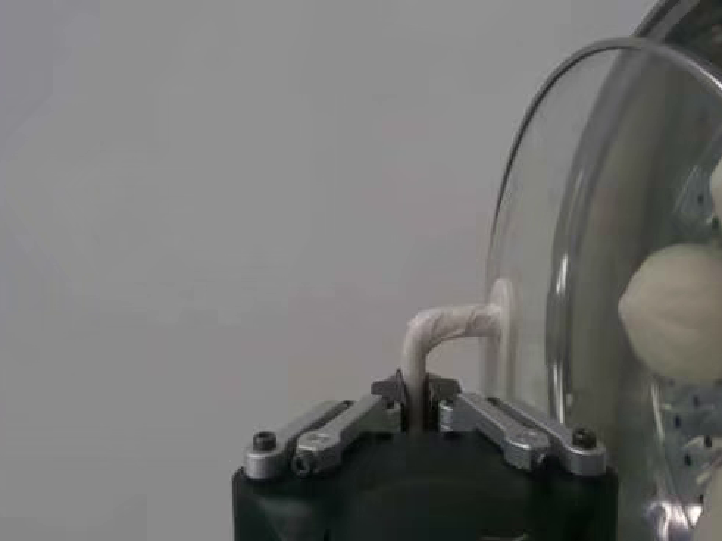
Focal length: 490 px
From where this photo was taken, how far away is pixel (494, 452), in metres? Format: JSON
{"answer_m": 0.16}
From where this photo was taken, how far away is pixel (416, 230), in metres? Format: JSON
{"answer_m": 0.47}
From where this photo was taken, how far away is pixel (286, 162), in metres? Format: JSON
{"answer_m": 0.47}
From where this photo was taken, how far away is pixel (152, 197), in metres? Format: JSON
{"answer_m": 0.47}
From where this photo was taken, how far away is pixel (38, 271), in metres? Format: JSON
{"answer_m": 0.47}
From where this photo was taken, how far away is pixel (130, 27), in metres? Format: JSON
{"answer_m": 0.46}
